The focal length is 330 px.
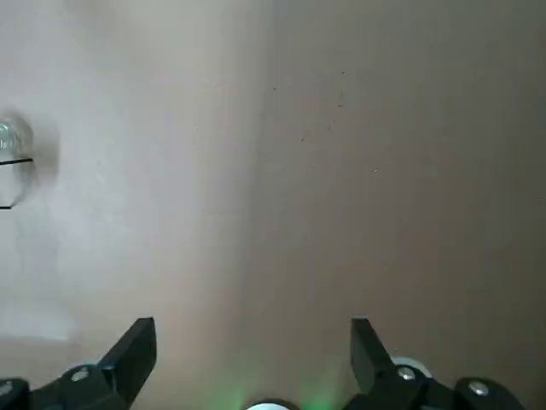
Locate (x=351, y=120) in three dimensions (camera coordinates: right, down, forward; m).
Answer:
(0.136, -0.151, 0.583)

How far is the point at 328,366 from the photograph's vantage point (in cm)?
68.0

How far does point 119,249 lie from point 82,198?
12.0cm

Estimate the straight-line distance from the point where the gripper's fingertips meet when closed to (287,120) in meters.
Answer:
0.480

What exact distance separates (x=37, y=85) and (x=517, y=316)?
100.5 cm

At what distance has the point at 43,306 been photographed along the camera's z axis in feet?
2.203

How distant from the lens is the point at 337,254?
24.87 inches

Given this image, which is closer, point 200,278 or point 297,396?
point 200,278

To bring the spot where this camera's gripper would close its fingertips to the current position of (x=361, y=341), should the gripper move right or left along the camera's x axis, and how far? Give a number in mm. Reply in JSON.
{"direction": "right", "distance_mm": 40}

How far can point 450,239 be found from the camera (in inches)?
24.38

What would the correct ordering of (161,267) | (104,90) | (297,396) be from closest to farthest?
(104,90) → (161,267) → (297,396)

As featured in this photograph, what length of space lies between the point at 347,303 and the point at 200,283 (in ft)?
0.965

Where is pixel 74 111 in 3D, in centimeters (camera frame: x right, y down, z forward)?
(-36.2, -17.2, 59.5)

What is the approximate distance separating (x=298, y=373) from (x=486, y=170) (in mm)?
539

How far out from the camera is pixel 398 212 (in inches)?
24.10

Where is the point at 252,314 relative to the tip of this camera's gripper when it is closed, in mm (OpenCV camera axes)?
(-36, 163, 506)

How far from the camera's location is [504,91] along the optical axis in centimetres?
56.4

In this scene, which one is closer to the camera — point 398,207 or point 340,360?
point 398,207

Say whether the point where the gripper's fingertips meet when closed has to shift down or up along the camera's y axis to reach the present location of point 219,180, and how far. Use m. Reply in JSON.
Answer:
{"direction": "up", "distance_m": 0.102}

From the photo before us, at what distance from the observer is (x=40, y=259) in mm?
653

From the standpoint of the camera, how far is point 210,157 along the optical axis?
60.4 cm

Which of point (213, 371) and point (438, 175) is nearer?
point (438, 175)

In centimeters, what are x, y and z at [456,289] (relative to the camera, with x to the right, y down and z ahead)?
(35.6, 16.3, 63.9)

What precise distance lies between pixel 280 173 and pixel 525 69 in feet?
1.482

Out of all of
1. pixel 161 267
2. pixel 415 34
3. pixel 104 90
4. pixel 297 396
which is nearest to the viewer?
pixel 415 34

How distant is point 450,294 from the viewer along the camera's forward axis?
641 mm

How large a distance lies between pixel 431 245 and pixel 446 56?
335 mm
